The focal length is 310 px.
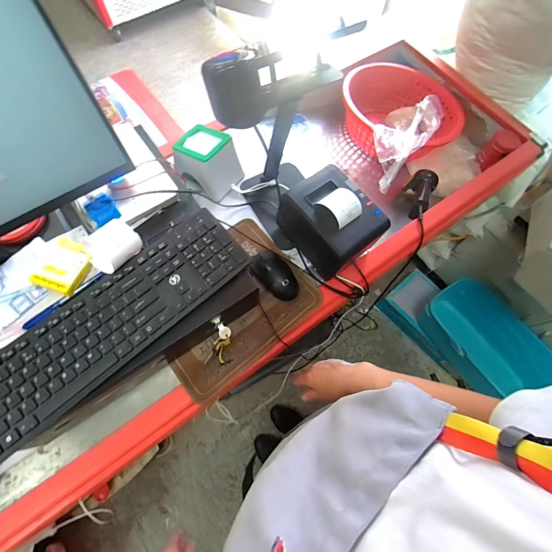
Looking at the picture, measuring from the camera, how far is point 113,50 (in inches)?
81.77

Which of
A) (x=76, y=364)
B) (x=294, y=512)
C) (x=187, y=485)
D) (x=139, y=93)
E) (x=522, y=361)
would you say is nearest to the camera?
(x=294, y=512)

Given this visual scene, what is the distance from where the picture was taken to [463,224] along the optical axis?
1000 mm

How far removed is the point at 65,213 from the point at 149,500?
1162mm

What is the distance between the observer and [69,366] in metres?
0.428

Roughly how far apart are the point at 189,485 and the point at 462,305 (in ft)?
4.122

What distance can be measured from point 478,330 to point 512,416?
101.5 centimetres

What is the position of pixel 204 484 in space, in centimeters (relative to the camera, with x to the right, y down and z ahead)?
(-27.6, 80.3, 119.0)

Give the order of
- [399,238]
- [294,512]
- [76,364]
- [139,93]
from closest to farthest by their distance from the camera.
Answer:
[294,512] → [76,364] → [399,238] → [139,93]

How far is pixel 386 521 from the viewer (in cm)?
21.8

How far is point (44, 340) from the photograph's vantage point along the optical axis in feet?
1.423

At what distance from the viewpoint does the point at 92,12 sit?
204.8cm

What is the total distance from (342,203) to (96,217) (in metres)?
0.405

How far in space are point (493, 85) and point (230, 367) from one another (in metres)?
0.875

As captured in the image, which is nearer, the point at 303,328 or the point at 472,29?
the point at 303,328

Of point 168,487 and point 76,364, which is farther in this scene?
point 168,487

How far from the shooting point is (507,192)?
86.4 cm

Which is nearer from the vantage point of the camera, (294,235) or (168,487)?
(294,235)

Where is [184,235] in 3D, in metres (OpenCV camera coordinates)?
(-0.151, -0.067, 0.506)

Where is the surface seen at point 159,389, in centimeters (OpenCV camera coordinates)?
(-20.8, 20.3, 55.0)

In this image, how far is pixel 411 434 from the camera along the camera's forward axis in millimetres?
260

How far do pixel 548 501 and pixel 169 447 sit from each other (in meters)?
1.321

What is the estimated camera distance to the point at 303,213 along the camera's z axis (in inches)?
21.36
